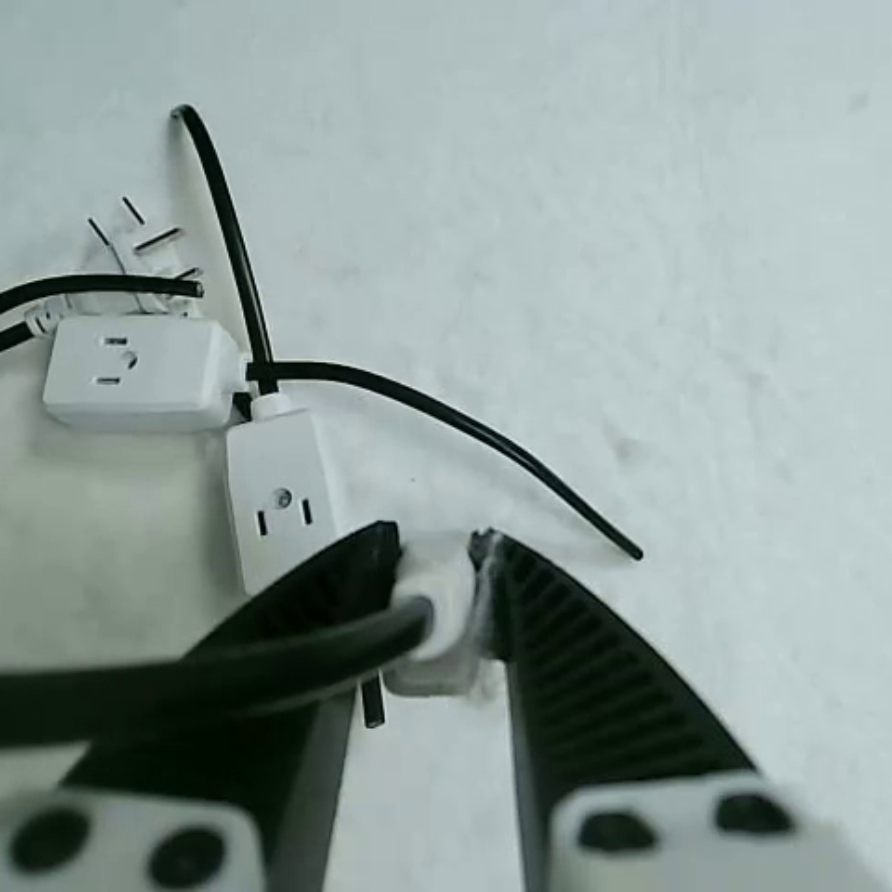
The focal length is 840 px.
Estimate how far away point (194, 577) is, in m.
0.23
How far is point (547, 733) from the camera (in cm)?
9.4
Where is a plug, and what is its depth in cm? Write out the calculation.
Pixel: (279, 491)
Edge pixels: (230, 499), (327, 484)
Size in the image = sqrt((327 - 230)^2 + (499 - 484)^2) = 98 px
Real size ≈ 2.6 cm
Distance = focal length * real size / size in the image = 840 * 2.6 / 98 = 22.3 cm
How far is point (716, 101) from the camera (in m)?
0.29
